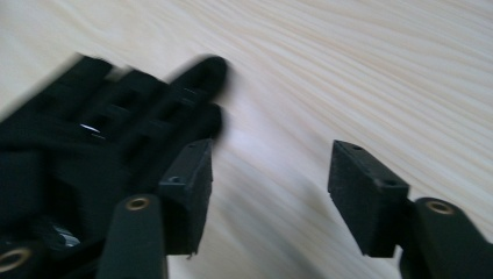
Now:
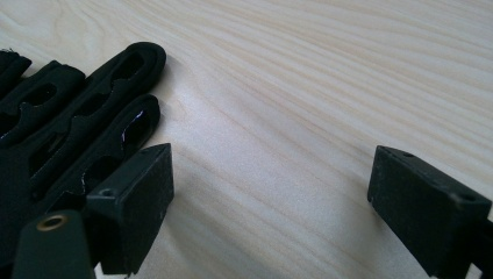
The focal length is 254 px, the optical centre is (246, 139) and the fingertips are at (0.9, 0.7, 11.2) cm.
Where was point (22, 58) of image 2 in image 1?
[107, 64]
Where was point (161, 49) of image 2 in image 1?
[227, 63]
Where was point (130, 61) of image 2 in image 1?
[201, 73]
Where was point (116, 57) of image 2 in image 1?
[189, 69]
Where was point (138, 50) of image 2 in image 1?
[209, 63]
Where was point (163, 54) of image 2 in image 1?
[229, 67]
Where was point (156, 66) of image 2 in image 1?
[223, 79]
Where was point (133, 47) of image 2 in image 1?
[203, 60]
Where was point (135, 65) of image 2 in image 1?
[203, 76]
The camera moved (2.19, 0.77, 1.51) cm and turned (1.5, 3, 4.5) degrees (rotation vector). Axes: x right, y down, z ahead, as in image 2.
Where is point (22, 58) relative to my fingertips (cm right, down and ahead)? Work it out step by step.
Same point in image 1: (107, 64)
Lens distortion: small
Corrected for the turn = (107, 64) rotated by (-1.5, -3, -4.5) degrees = (85, 81)
Parallax in x = 85 − 22 = 63 px
Pixels from centre = 85 − 246 = -161 px
Depth = (focal length × move right − pixels from centre × move ahead) ÷ parallax = (254 × 2.19 − (-161) × 1.51) ÷ 63 = (556.26 − (-243.11)) ÷ 63 = 799.37 ÷ 63 = 12.7 cm
Right of the camera = (x − centre x) × depth ÷ focal length = (22 − 246) × 12.7 ÷ 254 = -11.2 cm
Down from the camera = (y − centre y) × depth ÷ focal length = (58 − 139) × 12.7 ÷ 254 = -4.0 cm
From the fingertips = (right, down, depth) − fingertips = (-11.2, -4.0, 12.7) − (0.9, 0.7, 11.2) = (-12.1, -4.7, 1.5) cm
Between the fingers? no
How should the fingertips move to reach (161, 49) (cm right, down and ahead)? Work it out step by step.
Same point in image 1: (227, 63)
Lens distortion: small
Corrected for the turn = (227, 63) rotated by (-1.5, -3, -4.5) degrees = (208, 72)
Parallax in x = 208 − 161 = 47 px
Pixels from centre = 208 − 246 = -38 px
Depth = (focal length × move right − pixels from centre × move ahead) ÷ parallax = (254 × 2.19 − (-38) × 1.51) ÷ 47 = (556.26 − (-57.38)) ÷ 47 = 613.64 ÷ 47 = 13.1 cm
Right of the camera = (x − centre x) × depth ÷ focal length = (161 − 246) × 13.1 ÷ 254 = -4.4 cm
Down from the camera = (y − centre y) × depth ÷ focal length = (49 − 139) × 13.1 ÷ 254 = -4.6 cm
From the fingertips = (right, down, depth) − fingertips = (-4.4, -4.6, 13.1) − (0.9, 0.7, 11.2) = (-5.3, -5.3, 1.9) cm
Between the fingers? no
